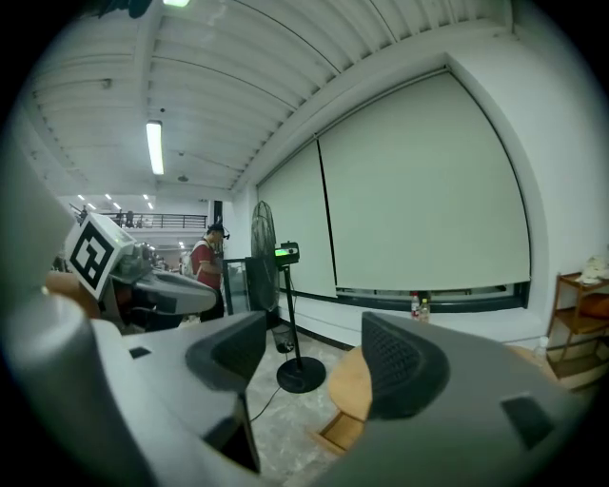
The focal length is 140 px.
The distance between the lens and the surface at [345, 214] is 1.4 m.
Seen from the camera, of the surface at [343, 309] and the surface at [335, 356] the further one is the surface at [343, 309].
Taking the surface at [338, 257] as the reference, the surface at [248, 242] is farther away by 1.2 m.
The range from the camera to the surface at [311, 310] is 1.7 m.
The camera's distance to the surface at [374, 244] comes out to 1.2 m.
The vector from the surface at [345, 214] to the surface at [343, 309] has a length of 1.0 m.
